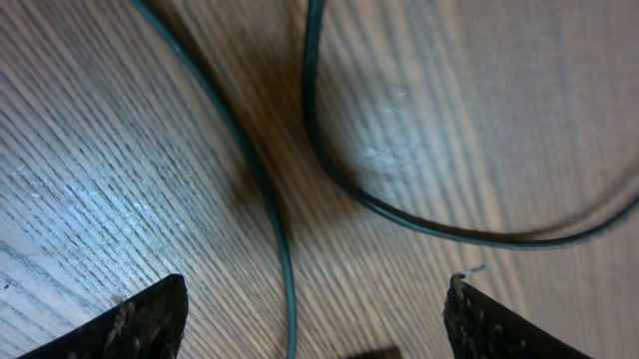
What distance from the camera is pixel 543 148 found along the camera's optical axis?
0.13 meters

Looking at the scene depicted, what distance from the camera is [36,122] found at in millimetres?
98

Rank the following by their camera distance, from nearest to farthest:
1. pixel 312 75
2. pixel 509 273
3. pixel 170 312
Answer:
1. pixel 170 312
2. pixel 312 75
3. pixel 509 273

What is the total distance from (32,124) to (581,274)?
239 mm

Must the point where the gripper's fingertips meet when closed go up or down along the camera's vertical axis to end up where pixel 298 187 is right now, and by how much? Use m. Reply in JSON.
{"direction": "up", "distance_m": 0.031}

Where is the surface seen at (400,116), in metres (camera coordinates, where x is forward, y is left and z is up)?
(0.116, -0.029, 0.023)

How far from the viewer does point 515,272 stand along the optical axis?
0.15 metres

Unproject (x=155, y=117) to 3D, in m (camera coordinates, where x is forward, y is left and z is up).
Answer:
(0.103, 0.053, 0.020)

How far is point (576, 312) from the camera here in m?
0.17

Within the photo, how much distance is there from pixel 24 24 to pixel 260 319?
0.13 meters

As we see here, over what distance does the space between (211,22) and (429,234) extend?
0.11 meters

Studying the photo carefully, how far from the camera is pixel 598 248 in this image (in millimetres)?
158

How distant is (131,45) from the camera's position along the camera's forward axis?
95 millimetres

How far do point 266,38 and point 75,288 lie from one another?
0.12 meters

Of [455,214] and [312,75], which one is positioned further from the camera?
[455,214]

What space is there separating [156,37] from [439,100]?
0.10 m

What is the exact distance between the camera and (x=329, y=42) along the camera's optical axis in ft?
0.34

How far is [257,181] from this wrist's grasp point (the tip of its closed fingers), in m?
0.04

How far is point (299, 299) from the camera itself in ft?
0.46

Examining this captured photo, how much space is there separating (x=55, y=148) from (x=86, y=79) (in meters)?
0.03

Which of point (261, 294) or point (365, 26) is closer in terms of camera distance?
point (365, 26)

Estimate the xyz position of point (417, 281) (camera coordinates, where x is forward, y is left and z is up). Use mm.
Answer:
(146, -44, -46)

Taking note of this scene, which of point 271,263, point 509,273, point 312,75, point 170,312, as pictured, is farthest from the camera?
point 509,273

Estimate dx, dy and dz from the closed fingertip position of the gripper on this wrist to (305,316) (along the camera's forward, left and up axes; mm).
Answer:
(48, 6, -27)

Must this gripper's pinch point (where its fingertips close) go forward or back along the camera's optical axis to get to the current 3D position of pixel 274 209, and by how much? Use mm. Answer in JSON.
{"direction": "forward", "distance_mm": 26}

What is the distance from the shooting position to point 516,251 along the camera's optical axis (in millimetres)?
150
